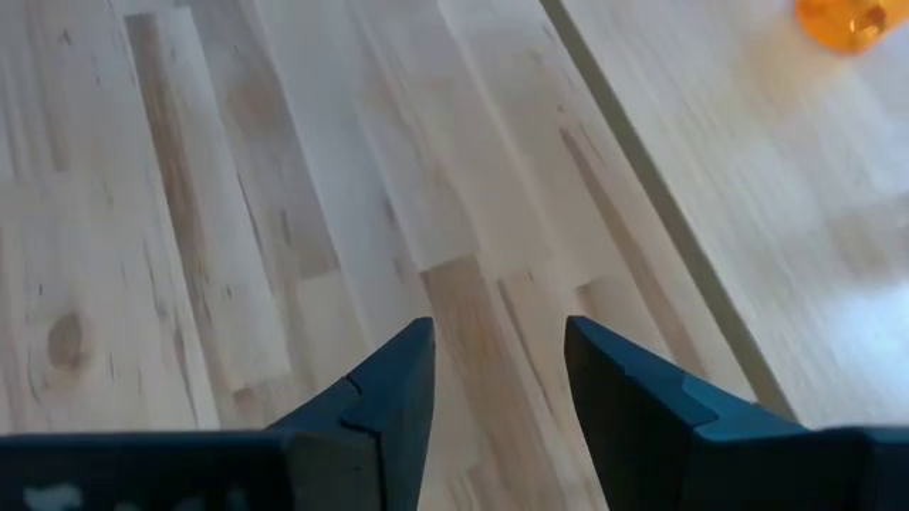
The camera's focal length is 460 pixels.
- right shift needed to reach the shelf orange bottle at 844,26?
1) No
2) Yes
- 2
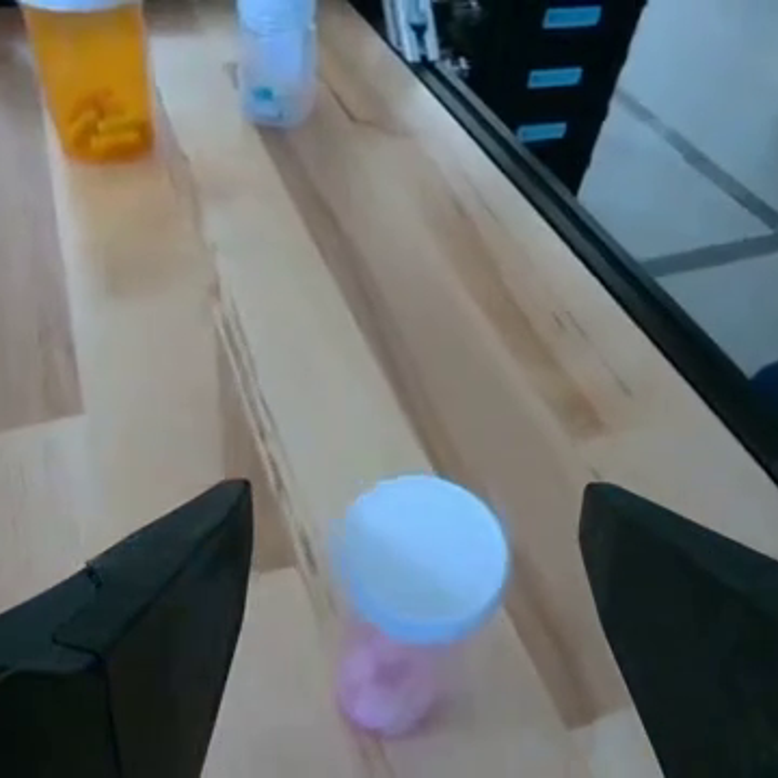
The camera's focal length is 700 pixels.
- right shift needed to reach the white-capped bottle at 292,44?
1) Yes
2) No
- 2
